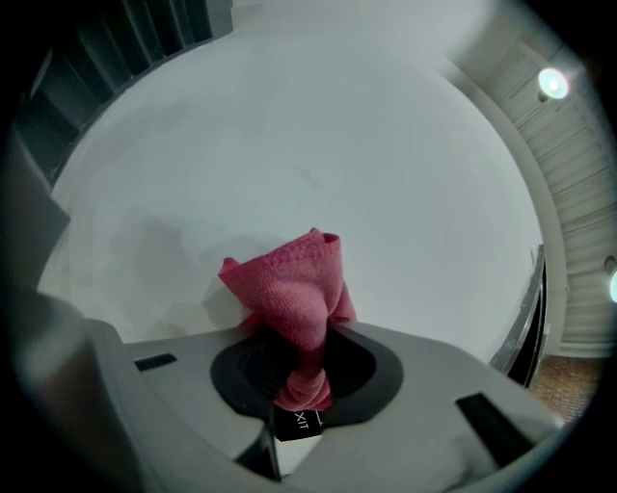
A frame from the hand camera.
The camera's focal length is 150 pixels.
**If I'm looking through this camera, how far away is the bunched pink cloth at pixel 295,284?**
2.8 inches, roughly.

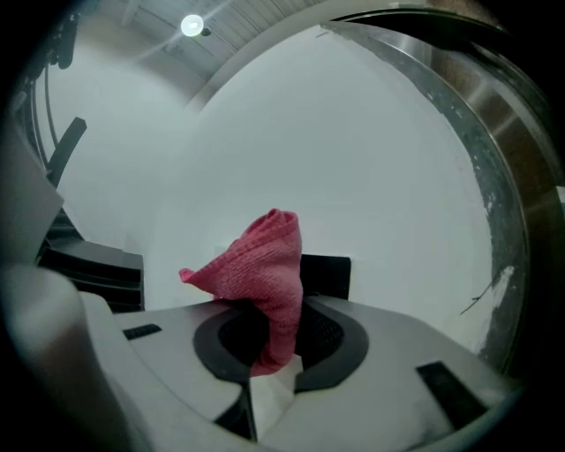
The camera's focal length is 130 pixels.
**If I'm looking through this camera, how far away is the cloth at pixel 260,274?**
2.8 inches, roughly.

